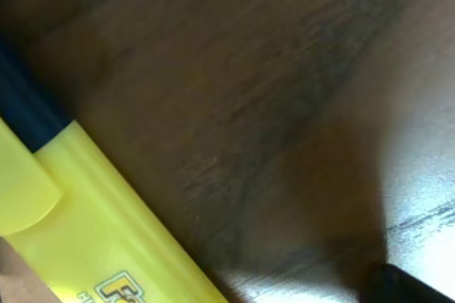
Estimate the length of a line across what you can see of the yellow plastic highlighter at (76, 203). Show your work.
True size ≈ 2.3 cm
Edge pixels: (20, 254), (116, 169)
Apparent size = √((116 − 20)² + (254 − 169)²) = 128 px
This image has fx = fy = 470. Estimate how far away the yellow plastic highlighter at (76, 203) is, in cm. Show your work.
Distance = focal length × true size / apparent size = 470 × 2.3 / 128 = 8.4 cm
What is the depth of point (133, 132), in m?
0.09
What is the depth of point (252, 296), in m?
0.10
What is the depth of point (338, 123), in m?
0.08
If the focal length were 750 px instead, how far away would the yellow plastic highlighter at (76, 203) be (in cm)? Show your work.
Distance = focal length × true size / apparent size = 750 × 2.3 / 128 = 13.5 cm
